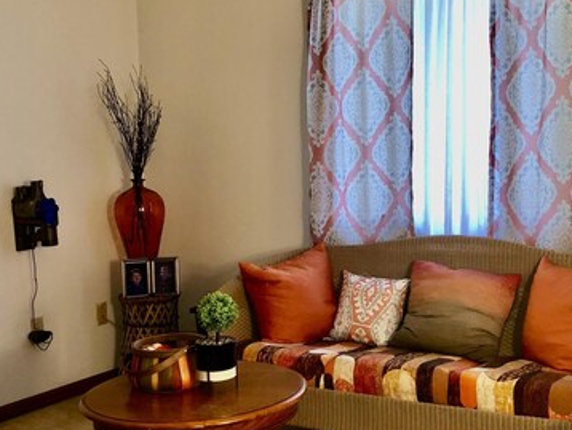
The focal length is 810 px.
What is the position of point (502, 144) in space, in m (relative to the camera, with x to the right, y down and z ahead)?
(0.98, -0.32, 3.61)

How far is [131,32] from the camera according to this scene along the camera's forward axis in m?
4.84

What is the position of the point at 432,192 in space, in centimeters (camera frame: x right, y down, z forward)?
(70, -11, 385)

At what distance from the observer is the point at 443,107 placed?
12.4ft

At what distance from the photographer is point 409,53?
3827 millimetres

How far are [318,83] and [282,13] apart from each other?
19.3 inches

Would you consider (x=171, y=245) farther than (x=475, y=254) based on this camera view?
Yes

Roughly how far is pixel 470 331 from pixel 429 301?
237 mm

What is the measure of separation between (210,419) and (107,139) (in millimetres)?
2775

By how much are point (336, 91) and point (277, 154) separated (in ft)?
1.70

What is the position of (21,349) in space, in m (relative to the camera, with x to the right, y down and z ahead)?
(-1.32, 0.68, 4.22)

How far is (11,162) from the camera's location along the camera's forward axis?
4164 millimetres

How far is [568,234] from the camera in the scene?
11.3 feet

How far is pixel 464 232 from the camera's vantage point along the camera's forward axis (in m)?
3.76

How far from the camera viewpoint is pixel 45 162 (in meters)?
4.32

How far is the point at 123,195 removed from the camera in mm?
4487

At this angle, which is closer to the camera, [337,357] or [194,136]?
[337,357]

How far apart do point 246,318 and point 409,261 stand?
79 cm

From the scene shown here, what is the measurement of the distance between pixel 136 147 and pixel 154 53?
617 millimetres

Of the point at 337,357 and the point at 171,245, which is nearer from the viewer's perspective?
the point at 337,357

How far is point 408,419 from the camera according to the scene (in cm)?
303
